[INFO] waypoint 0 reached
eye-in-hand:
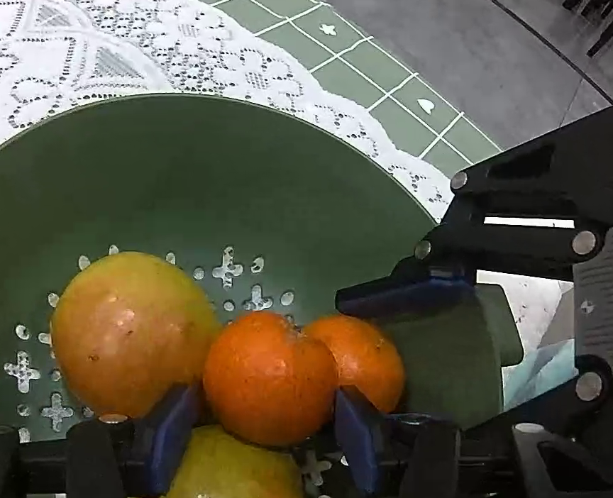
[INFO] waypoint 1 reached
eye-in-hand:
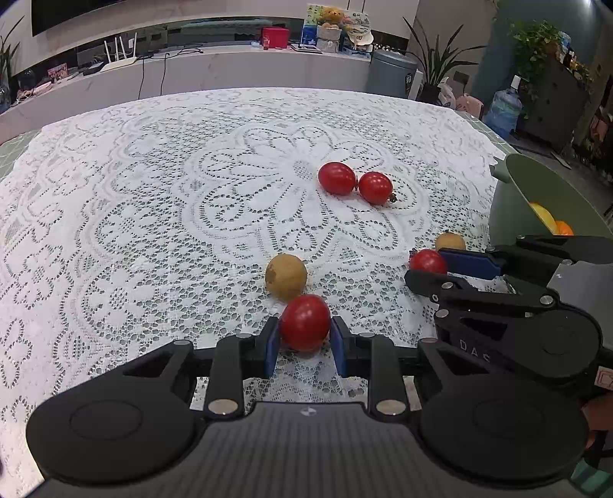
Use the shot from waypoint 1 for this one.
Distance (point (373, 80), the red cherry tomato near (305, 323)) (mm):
1579
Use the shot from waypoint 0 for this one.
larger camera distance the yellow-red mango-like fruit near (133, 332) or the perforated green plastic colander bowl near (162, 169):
perforated green plastic colander bowl
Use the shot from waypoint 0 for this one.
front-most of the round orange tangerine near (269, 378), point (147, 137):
round orange tangerine near (269, 378)
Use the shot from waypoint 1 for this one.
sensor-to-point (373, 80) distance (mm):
1319
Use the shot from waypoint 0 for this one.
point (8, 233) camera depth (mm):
163
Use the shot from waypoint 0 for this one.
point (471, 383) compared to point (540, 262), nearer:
point (540, 262)
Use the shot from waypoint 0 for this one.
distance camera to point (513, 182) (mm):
160
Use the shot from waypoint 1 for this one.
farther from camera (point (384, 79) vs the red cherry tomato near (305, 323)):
point (384, 79)
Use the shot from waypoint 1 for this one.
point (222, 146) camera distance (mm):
299
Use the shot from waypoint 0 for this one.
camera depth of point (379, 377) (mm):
186
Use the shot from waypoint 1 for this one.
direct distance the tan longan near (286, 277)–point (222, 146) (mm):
205
